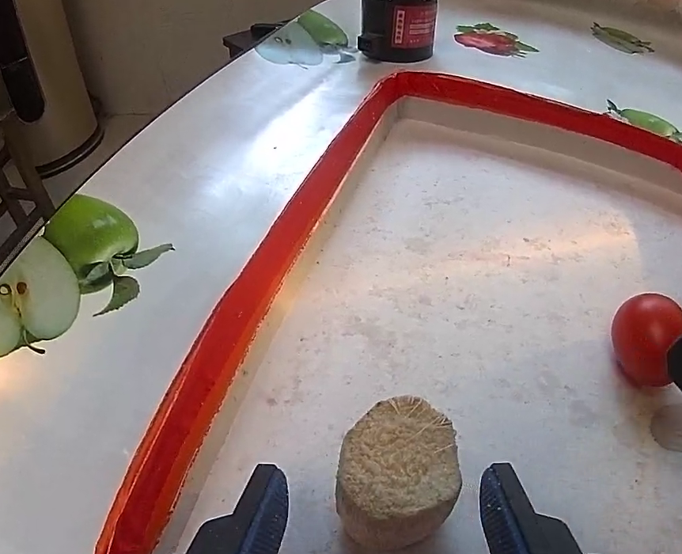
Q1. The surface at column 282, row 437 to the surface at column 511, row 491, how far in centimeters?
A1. approx. 7.8 centimetres

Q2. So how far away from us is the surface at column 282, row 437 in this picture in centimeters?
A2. approx. 14.9 centimetres

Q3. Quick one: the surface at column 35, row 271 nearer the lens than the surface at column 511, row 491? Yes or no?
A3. no

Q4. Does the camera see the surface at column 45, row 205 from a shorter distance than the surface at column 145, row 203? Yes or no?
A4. no

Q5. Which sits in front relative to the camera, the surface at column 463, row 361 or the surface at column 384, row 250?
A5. the surface at column 463, row 361

